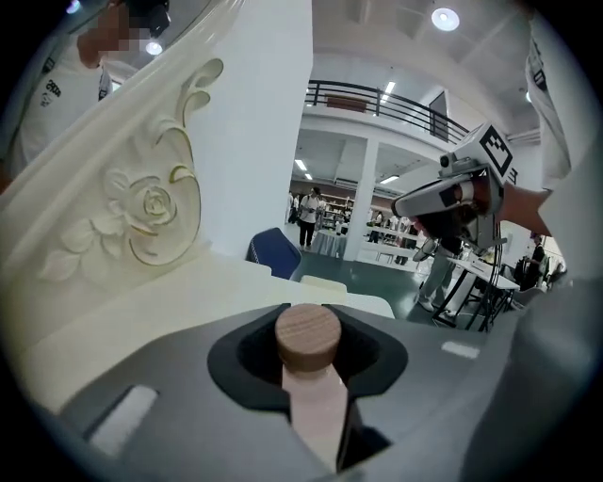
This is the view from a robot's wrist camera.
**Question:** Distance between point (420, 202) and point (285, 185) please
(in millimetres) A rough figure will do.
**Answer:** The distance is about 716 millimetres.

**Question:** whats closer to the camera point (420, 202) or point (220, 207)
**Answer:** Point (420, 202), I think.

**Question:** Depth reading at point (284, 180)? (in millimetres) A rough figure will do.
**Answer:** It's roughly 705 millimetres from the lens.

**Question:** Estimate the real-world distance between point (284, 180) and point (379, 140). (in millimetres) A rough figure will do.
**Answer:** It comes to 2508 millimetres.

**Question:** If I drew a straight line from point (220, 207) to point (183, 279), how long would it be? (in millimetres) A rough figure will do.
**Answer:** That's roughly 171 millimetres.

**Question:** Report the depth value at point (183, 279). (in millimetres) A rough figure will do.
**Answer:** 165 millimetres from the camera.

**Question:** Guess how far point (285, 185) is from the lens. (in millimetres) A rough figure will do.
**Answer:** It's about 767 millimetres away.

